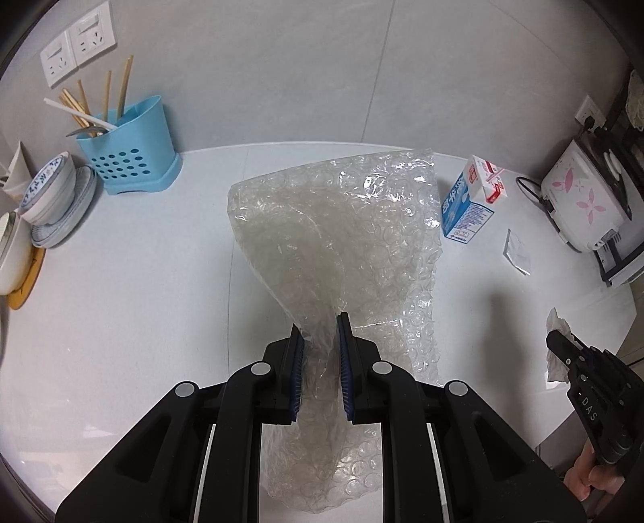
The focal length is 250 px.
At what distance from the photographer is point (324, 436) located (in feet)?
0.363

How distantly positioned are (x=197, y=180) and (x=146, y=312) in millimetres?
209

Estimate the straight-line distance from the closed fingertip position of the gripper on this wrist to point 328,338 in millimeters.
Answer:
8

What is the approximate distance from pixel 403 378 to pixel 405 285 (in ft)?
0.245

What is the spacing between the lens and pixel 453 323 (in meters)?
0.260

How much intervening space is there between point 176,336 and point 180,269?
0.080 metres

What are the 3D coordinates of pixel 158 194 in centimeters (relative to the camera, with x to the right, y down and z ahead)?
(-24.9, -10.9, 31.4)

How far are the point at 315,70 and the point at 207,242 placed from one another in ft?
0.916

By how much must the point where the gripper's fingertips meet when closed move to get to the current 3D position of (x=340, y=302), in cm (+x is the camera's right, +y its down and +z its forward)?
(1.1, -1.4, 0.1)

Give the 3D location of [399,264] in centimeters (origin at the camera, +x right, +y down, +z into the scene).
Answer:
(4.6, 0.0, 13.9)

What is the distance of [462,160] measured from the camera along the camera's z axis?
42.5 centimetres

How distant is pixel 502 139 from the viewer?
14.59 inches

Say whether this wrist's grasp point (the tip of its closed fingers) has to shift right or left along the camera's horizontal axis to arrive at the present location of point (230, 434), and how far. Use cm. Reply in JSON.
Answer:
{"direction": "left", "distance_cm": 2.2}

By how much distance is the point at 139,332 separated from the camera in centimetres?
22.0

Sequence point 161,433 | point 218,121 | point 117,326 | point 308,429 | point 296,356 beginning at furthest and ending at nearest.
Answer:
point 218,121 → point 117,326 → point 308,429 → point 296,356 → point 161,433

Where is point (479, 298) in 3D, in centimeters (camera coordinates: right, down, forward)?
(21.3, 4.5, 27.9)

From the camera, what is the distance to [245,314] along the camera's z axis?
0.247m

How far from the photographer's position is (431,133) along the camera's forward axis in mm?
379

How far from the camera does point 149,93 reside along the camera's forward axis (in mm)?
239

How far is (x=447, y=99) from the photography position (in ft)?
1.013

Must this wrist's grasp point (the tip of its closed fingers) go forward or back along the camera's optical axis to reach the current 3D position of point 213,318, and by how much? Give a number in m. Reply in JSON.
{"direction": "forward", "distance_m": 0.110}

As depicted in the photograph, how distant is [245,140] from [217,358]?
0.338 m

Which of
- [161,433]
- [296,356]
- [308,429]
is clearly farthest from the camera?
[308,429]

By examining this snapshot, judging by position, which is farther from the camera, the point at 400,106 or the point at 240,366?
the point at 400,106

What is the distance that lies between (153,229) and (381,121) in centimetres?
39.1

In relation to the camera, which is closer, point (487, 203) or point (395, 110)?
point (487, 203)

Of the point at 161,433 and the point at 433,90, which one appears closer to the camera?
the point at 161,433
